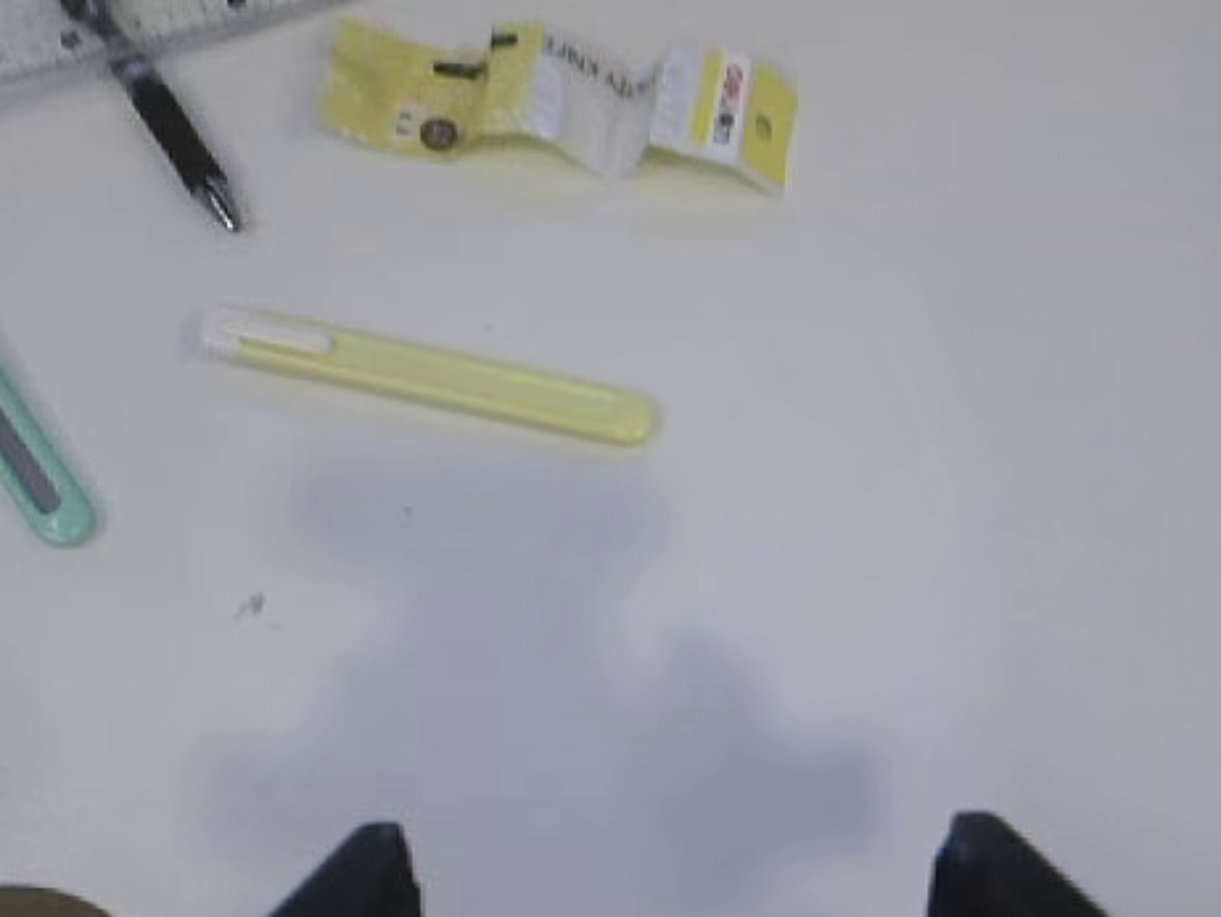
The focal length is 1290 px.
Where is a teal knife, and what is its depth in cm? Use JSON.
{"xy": [11, 437], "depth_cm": 36.1}
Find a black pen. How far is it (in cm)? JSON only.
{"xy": [170, 125], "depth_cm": 38.5}
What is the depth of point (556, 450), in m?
0.36
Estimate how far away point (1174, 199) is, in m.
0.38
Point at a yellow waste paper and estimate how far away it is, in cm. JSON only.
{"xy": [714, 104], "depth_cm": 37.2}
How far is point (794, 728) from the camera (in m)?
0.34
